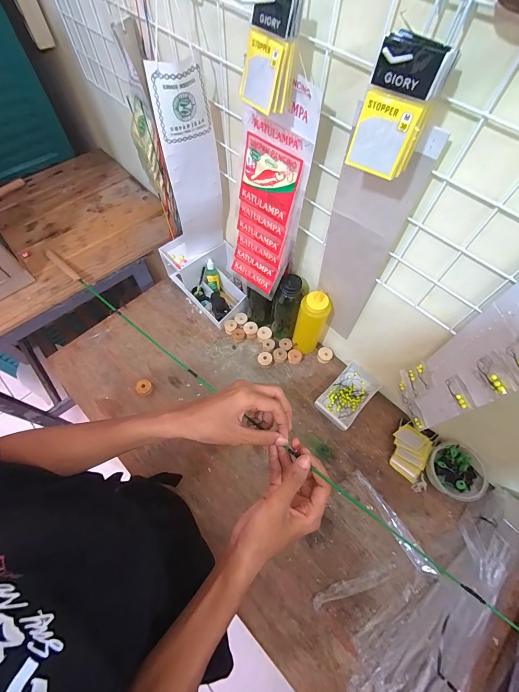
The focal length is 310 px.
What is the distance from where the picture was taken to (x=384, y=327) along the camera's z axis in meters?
0.554

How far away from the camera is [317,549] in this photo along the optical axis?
559mm

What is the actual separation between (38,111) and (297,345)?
93.0 centimetres

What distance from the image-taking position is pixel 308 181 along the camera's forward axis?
0.445 meters

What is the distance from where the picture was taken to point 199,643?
11.85 inches

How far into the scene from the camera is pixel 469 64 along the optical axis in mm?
263

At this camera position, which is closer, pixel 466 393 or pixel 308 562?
pixel 466 393

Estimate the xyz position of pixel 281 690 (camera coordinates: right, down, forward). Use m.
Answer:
(0.071, 1.103, 0.984)

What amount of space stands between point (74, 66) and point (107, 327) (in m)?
0.701

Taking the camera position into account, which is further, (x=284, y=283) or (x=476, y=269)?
(x=284, y=283)

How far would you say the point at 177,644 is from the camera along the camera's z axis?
30.6 centimetres

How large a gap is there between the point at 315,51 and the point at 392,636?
0.830m

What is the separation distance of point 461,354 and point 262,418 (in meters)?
0.288

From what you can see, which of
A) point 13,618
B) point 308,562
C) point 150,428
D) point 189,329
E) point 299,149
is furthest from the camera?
point 189,329

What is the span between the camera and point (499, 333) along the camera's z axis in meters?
0.355

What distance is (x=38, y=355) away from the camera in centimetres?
124.2

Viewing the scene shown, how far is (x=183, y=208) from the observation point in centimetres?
60.7

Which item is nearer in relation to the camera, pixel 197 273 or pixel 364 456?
pixel 364 456

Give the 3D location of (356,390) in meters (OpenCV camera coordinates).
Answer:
(0.218, 0.100, 0.690)

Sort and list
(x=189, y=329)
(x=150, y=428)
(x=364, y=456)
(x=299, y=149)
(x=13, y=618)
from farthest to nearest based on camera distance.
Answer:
(x=189, y=329) → (x=364, y=456) → (x=299, y=149) → (x=150, y=428) → (x=13, y=618)

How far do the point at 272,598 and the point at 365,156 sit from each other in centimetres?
65.8

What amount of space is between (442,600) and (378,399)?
346 mm

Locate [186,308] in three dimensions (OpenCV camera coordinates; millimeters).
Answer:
(-187, -95, 782)
